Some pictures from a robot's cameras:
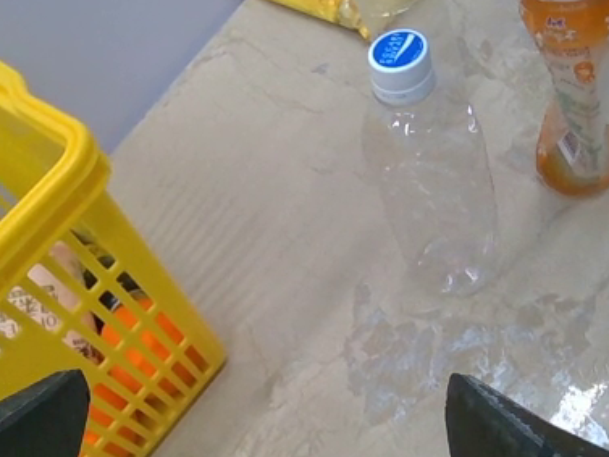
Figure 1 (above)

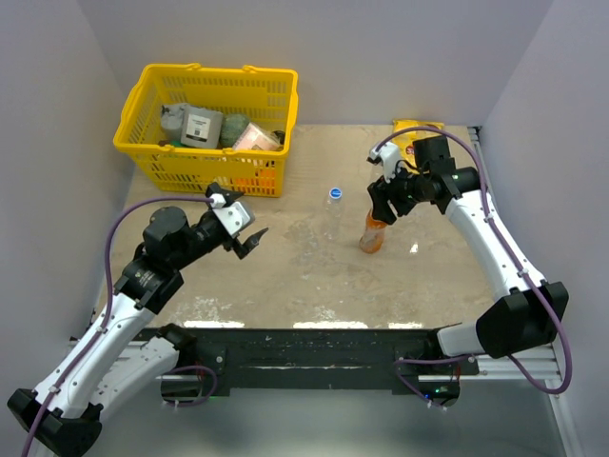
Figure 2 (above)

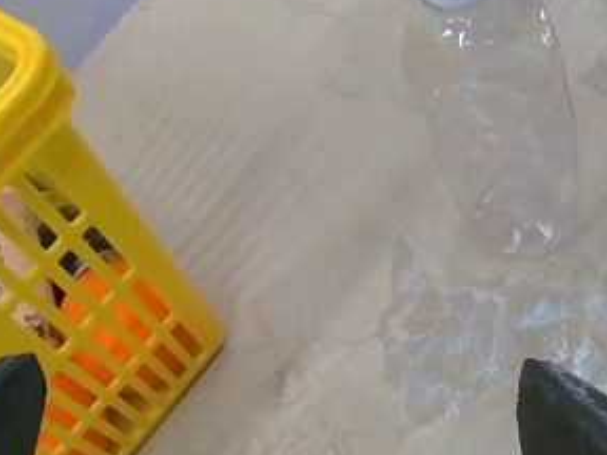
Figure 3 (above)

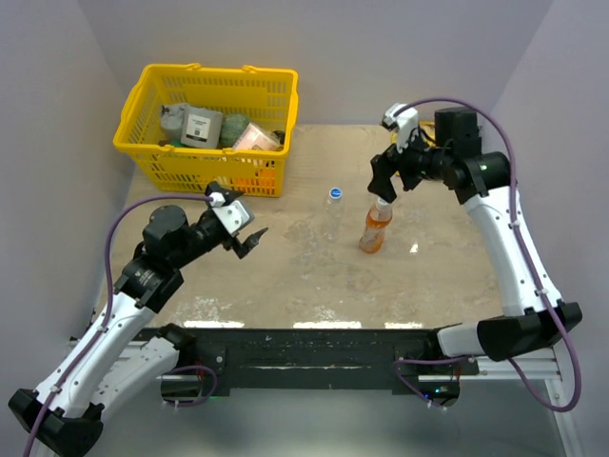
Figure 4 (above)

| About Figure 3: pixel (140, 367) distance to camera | 449 mm |
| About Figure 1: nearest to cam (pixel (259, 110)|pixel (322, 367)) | Pixel (322, 367) |
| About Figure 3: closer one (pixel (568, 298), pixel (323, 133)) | Pixel (568, 298) |
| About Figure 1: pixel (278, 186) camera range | 588 mm |
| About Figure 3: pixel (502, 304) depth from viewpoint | 448 mm |
